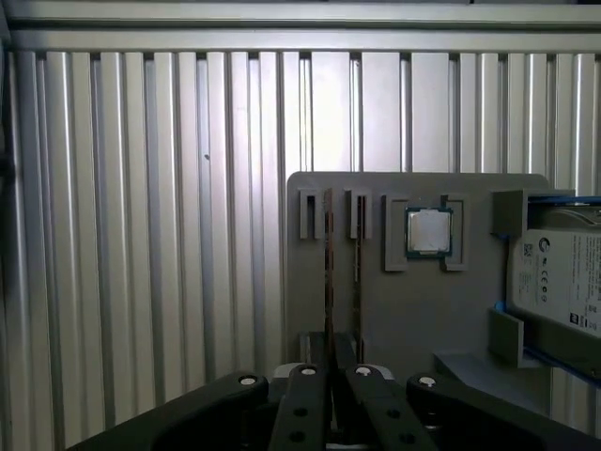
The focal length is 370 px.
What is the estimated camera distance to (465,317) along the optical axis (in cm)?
29.0

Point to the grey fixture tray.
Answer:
(423, 310)

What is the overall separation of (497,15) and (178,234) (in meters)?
0.30

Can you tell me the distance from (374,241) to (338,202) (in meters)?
0.04

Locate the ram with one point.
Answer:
(330, 272)

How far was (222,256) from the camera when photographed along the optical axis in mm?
287

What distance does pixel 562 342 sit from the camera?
229 mm

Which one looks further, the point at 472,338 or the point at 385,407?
the point at 472,338

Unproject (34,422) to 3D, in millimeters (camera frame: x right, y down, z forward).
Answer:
(-208, 150, 286)

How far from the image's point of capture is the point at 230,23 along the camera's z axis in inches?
11.18

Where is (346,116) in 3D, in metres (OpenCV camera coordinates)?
(0.036, -0.088, 0.287)

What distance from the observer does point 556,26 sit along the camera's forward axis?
0.29 meters

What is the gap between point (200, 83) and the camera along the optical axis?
283 mm

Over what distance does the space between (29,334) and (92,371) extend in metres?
0.06

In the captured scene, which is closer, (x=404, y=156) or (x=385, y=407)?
(x=385, y=407)

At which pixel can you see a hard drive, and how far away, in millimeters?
[563, 278], 227 millimeters

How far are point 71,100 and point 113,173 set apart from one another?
0.06 metres

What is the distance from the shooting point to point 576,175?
0.971 ft

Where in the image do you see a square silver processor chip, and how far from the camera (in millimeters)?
(428, 233), 274 millimeters

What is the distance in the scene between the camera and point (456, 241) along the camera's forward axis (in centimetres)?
27.7
